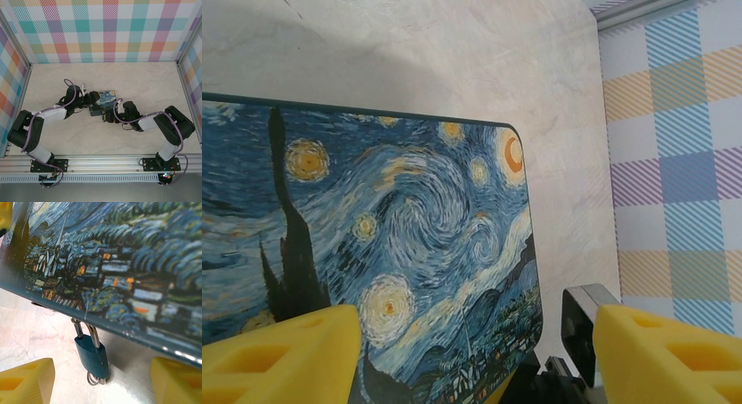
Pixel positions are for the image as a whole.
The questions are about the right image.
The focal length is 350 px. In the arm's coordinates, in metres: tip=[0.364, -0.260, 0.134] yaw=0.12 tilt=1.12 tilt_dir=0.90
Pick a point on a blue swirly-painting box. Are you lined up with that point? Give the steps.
Blue swirly-painting box: pixel (418, 217)
Spot straight below the gripper: (378, 315)
Offset right in the picture: about 0.015 m
Offset up in the picture: about 0.034 m
Picture right, in the arm's axes = (cos(yaw), sin(yaw)) = (cos(0.12), sin(0.12)) = (0.993, 0.120)
Picture up, in the arm's axes = (-sin(yaw), cos(yaw)) = (-0.120, 0.993)
Move = offset right * picture right + offset up * picture up = 0.015 * (0.993, 0.120) + 0.034 * (-0.120, 0.993) = (0.011, 0.036) m
New position = tip + move = (0.364, -0.260) + (0.011, 0.036) = (0.375, -0.224) m
Length of the move = sqrt(0.011^2 + 0.036^2) = 0.038 m
Lined up (within 0.02 m)? 0.038 >= 0.02, so no
